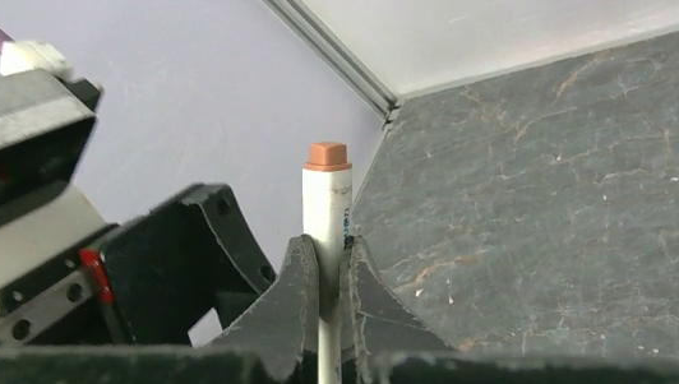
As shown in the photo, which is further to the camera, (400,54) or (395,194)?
(400,54)

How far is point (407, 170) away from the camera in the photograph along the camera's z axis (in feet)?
2.467

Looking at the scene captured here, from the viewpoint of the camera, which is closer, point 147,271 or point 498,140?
point 147,271

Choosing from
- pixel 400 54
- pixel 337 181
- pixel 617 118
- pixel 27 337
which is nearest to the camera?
pixel 337 181

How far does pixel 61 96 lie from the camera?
0.161m

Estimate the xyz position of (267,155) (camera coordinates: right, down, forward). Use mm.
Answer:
(-105, -54, 806)

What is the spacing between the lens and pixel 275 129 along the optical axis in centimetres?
81.6

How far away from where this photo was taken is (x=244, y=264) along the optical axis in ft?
0.701

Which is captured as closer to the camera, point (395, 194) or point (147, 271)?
point (147, 271)

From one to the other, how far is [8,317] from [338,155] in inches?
4.37

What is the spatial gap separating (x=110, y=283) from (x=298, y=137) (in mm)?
667

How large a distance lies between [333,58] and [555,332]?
0.553 m

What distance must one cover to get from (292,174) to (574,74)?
0.410 metres

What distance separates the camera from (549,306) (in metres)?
0.484

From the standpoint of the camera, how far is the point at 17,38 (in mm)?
613

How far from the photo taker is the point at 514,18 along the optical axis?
0.679m

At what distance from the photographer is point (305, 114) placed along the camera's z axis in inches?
33.44

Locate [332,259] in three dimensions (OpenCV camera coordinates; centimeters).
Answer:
(-0.2, 1.6, 12.9)

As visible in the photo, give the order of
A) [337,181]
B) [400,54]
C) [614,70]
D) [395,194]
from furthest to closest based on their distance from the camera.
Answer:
[400,54] → [395,194] → [614,70] → [337,181]

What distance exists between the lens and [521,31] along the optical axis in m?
0.690

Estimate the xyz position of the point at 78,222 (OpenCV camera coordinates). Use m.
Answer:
(-0.090, 0.011, 0.190)

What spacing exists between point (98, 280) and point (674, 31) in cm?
60.1

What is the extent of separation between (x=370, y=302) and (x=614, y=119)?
0.539 metres
